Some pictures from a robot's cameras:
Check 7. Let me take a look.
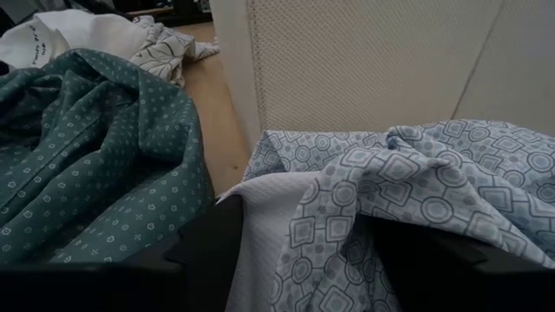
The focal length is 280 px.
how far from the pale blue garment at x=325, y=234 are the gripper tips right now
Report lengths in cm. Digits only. 4
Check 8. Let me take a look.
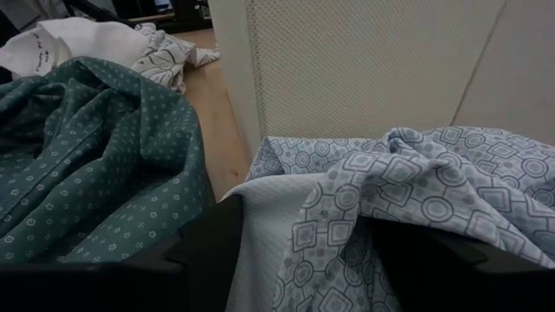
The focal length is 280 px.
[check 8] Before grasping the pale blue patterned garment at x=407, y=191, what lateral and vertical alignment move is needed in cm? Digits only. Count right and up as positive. +2, +2
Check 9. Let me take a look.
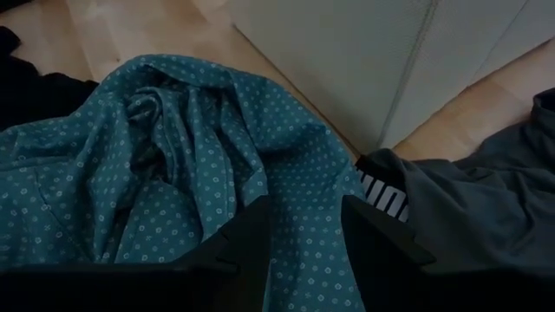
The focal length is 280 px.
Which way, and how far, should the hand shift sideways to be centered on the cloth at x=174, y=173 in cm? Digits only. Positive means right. -9
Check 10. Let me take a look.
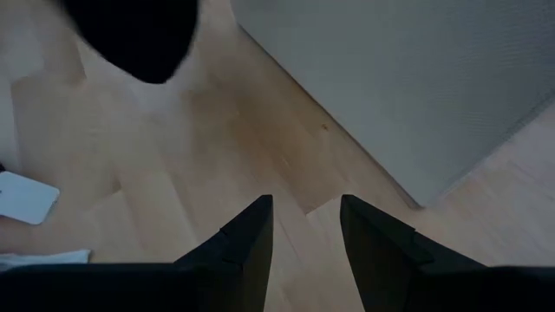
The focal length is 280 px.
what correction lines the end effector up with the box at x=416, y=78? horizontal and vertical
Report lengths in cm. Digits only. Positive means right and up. +7, +4
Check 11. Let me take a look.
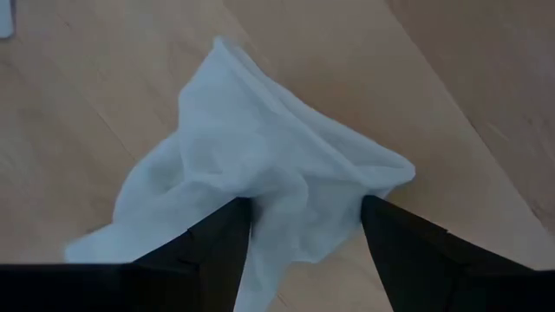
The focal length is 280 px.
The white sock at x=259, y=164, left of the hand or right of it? left
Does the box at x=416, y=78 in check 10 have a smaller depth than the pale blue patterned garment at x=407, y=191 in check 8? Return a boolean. False
